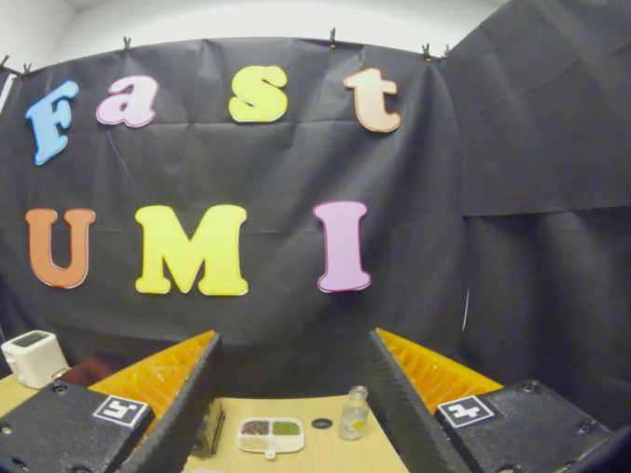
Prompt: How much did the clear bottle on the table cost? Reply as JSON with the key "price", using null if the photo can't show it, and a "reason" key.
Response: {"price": null, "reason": "The photo does not show what the bottle cost."}

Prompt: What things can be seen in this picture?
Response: There are colourful letters on a black curtain, a white appliance, a divided tray with different fillings, a small round black object, a clear bottle, a wooden table and two orange and black gripper fingers.

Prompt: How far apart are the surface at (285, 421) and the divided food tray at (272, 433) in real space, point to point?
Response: around 7.3 cm

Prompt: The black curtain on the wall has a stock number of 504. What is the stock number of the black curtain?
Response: The black curtain's stock number is 504.

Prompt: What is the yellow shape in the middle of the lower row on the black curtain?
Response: It is a large yellow letter M.

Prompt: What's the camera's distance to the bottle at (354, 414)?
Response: around 53.7 cm

